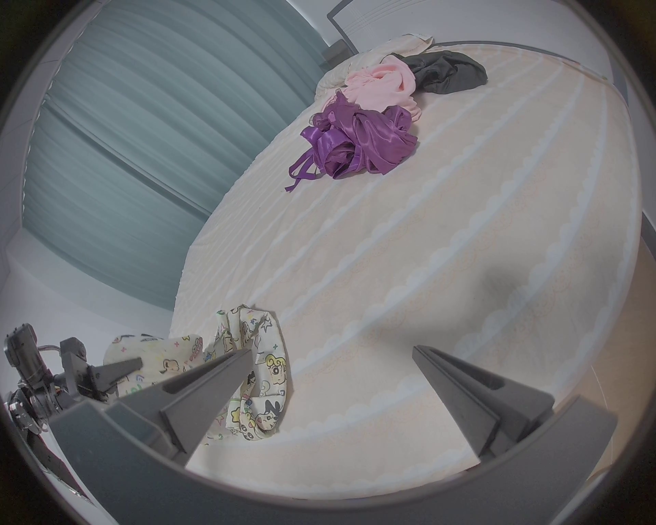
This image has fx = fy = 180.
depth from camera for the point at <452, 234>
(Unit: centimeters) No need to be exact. The camera is 15 cm from the point at <452, 234>.
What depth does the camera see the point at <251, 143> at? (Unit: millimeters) That's 1160 mm.
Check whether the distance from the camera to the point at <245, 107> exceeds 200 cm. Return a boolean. false
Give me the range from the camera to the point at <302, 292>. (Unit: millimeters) It's about 247 mm away.
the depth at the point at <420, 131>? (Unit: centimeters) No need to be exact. About 24 cm from the camera.
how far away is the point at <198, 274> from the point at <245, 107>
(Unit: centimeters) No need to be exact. roughly 122 cm
